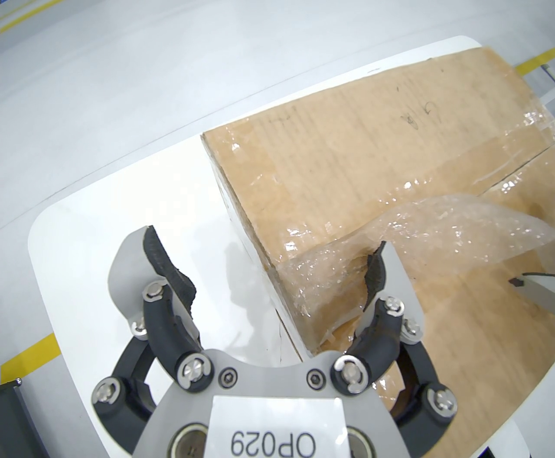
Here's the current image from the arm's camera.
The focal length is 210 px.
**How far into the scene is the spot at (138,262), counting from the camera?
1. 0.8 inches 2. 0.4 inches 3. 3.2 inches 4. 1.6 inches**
3

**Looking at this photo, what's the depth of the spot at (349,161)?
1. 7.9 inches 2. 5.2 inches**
2

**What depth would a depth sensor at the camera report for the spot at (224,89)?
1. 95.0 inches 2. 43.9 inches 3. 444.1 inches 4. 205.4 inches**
2

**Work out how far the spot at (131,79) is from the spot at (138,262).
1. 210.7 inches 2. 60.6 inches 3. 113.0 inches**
2

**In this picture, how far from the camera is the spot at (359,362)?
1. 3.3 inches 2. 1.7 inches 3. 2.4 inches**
3

